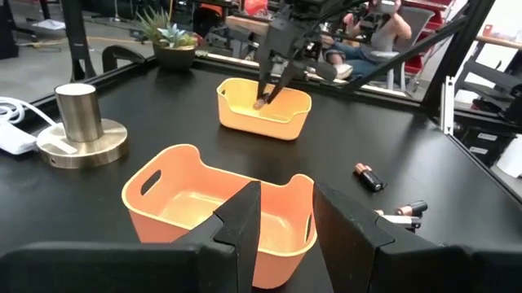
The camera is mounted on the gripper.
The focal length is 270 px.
What's the left-right, up-down, front-back correction to get the jaws on the orange tray at (188, 203), in m?
0.09m to the left; 0.09m down; 0.15m forward.
